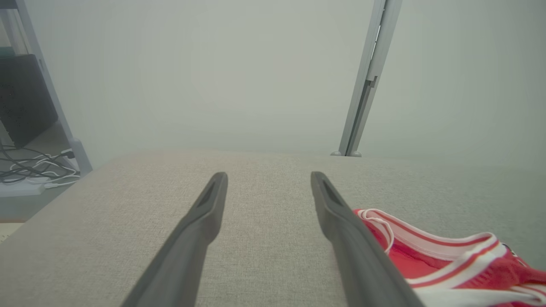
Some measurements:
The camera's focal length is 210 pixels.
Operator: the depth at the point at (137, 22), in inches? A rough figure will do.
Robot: about 21 inches
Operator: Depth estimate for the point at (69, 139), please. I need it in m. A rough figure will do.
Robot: about 0.71 meters
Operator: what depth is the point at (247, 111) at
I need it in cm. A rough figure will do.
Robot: about 67 centimeters
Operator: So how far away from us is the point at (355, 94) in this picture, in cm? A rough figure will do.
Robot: about 66 centimeters
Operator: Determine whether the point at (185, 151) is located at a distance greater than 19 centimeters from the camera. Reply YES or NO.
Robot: YES
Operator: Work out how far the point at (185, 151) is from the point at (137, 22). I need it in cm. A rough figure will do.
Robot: about 42 centimeters
